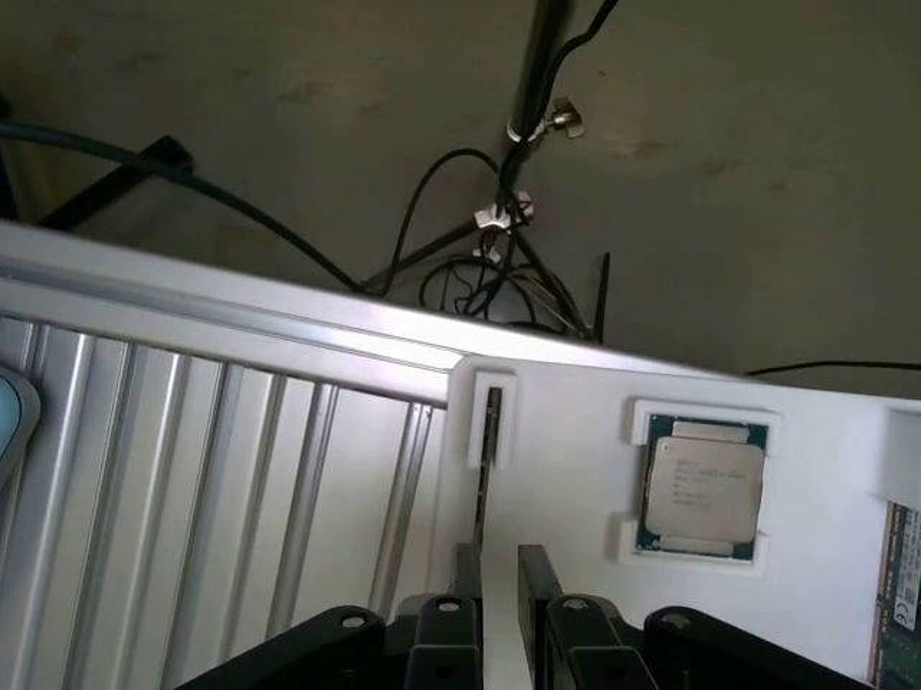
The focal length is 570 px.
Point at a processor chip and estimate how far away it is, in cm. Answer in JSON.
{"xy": [705, 467], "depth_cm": 21.2}
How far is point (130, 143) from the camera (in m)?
1.069
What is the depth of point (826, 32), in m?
1.094
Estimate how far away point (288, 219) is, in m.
1.070
